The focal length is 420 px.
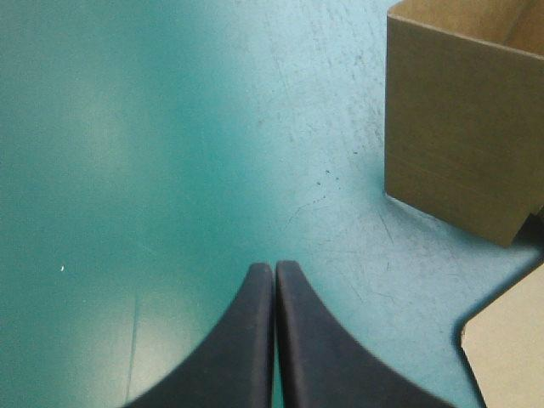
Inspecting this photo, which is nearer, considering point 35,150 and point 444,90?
point 444,90

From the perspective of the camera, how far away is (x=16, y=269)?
369 mm

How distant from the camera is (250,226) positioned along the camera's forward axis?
1.176 ft

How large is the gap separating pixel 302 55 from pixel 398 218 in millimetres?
172

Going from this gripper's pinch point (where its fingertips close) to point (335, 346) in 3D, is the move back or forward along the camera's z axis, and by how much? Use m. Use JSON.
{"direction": "back", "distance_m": 0.045}

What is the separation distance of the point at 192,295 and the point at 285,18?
0.878ft

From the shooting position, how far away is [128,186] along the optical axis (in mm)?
376

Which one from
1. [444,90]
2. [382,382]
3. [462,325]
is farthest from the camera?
[462,325]

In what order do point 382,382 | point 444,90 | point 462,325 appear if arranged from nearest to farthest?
point 382,382
point 444,90
point 462,325

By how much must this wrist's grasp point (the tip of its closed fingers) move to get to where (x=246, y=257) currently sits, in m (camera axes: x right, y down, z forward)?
(-0.020, 0.031, 0.233)

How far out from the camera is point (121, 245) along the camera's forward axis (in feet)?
1.195

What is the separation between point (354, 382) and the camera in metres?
0.063

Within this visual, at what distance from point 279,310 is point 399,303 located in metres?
0.268

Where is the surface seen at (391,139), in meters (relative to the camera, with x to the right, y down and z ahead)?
(0.082, -0.029, 0.281)

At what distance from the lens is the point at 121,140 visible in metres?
0.387

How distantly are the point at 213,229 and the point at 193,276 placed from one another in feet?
0.138

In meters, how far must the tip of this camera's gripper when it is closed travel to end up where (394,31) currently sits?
0.146

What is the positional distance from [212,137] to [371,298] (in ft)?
0.637

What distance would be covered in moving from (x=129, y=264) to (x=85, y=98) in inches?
6.48

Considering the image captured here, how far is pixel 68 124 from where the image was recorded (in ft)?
1.297

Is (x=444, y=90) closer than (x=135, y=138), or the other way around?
(x=444, y=90)

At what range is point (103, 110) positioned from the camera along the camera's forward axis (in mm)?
395

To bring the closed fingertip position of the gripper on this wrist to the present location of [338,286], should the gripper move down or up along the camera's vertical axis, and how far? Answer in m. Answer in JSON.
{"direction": "down", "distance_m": 0.053}

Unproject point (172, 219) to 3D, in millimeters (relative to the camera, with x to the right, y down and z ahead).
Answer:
(-84, 32, 366)

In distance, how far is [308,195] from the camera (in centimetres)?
36.0

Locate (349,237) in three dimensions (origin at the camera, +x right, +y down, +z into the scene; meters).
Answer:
(0.068, 0.045, 0.350)

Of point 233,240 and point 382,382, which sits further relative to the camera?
point 233,240
